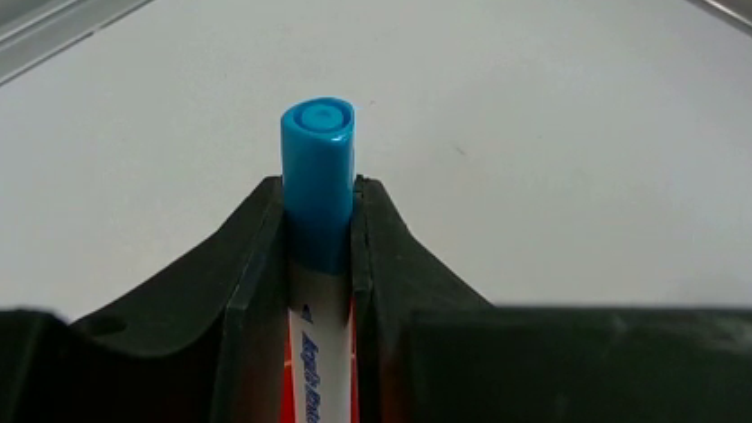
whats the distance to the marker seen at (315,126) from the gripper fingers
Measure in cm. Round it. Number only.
4

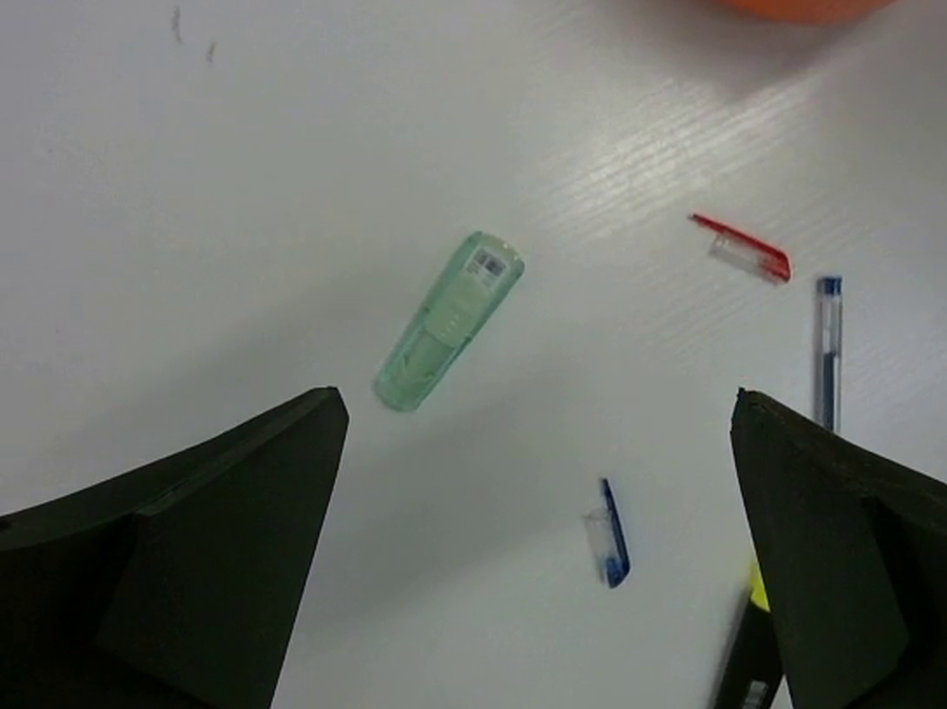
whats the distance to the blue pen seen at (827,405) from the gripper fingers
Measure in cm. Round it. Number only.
21

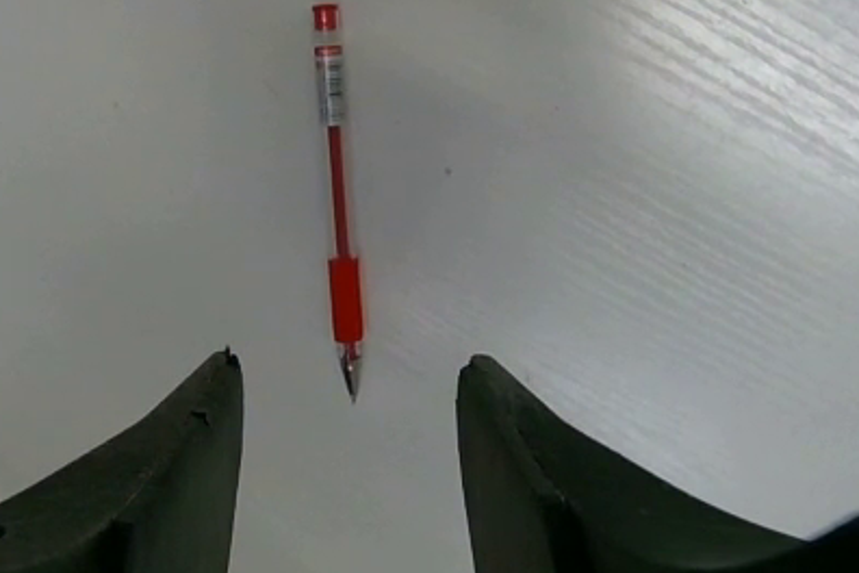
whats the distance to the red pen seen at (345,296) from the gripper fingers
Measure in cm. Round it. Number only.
15

